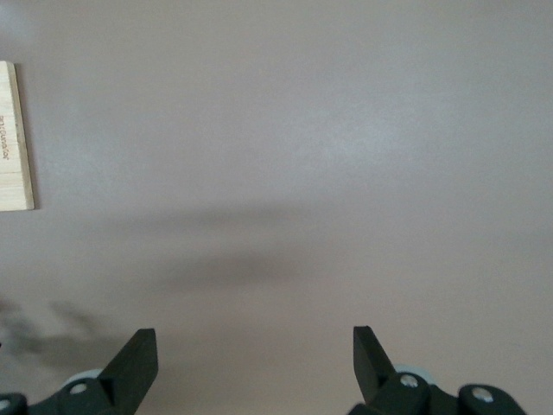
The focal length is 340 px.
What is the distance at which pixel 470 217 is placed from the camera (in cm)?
52.3

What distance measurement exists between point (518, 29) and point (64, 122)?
0.716 m

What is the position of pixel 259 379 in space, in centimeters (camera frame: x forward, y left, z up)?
(58.2, 3.3, -29.9)

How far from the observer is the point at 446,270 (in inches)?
21.11

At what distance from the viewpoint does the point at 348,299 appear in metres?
0.553

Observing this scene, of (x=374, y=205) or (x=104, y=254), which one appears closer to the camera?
(x=374, y=205)

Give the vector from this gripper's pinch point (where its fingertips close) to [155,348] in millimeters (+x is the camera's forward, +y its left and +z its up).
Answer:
(-13, 45, -4)

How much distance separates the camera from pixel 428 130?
511 millimetres

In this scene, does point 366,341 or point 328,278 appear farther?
point 328,278

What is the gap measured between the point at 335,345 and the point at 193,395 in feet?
0.887

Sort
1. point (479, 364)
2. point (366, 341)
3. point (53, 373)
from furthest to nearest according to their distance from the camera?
point (53, 373) > point (479, 364) > point (366, 341)

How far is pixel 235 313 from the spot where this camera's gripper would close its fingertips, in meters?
0.427

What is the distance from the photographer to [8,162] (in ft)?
1.767

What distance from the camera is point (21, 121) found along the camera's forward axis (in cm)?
54.1

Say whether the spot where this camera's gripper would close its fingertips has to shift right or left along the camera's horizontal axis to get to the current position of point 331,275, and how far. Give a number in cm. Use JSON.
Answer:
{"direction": "right", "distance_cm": 9.8}

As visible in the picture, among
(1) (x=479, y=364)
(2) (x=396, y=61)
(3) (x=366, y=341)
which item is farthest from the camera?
(1) (x=479, y=364)

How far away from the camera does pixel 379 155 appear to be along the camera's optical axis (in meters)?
0.521

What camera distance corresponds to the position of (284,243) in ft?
1.799

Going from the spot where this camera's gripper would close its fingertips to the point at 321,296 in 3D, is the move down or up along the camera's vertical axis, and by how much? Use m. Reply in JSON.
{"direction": "down", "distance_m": 0.085}

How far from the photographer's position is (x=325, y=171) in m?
0.530

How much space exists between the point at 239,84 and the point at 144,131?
0.565 feet

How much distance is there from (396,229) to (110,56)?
53.3 centimetres

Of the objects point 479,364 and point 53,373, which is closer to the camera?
point 479,364

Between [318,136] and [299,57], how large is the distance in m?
0.123

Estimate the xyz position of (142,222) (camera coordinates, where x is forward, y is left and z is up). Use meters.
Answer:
(0.560, 0.229, -0.023)

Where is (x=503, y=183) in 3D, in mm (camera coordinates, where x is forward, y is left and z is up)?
(514, -348, 39)

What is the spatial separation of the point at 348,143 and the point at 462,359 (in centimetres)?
40.6
